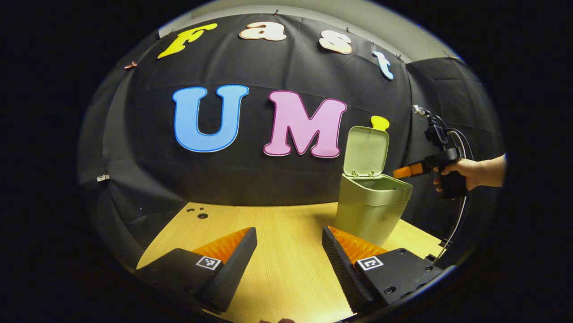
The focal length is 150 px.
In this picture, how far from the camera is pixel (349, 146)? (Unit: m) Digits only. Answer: 0.465
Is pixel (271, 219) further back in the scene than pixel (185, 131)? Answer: Yes.
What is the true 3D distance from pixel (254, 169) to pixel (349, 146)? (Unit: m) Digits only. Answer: 0.389
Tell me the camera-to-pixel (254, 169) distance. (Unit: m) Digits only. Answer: 0.591
